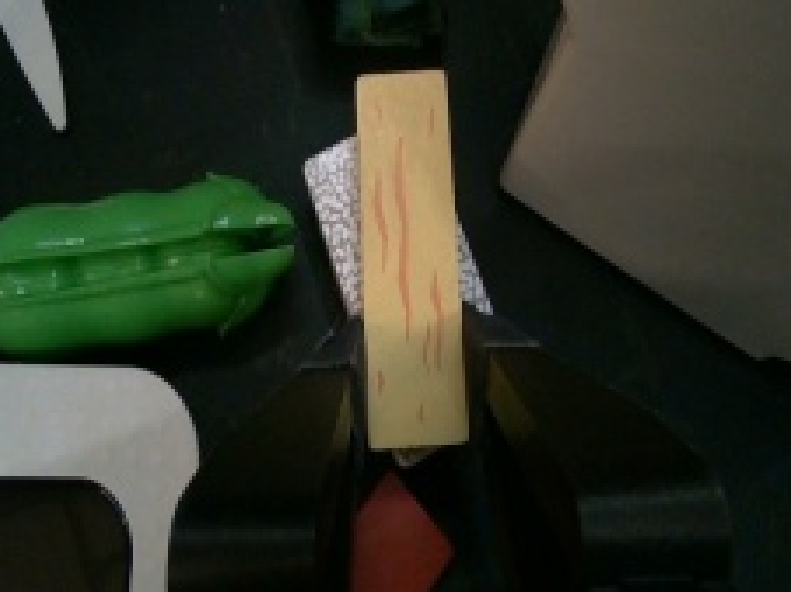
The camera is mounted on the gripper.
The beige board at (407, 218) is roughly 2.4 centimeters across.
